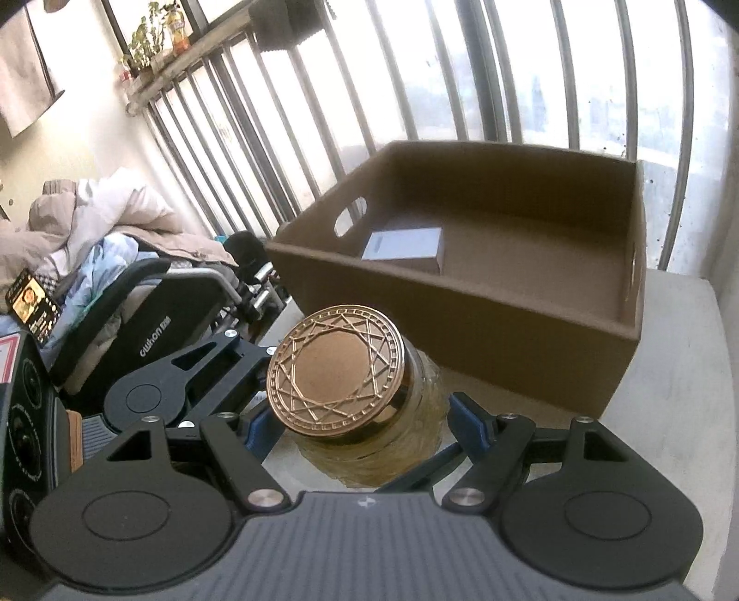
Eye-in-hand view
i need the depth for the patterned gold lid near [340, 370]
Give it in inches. 5 inches
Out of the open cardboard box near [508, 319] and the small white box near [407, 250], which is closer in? the open cardboard box
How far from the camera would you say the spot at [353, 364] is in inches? 5 inches
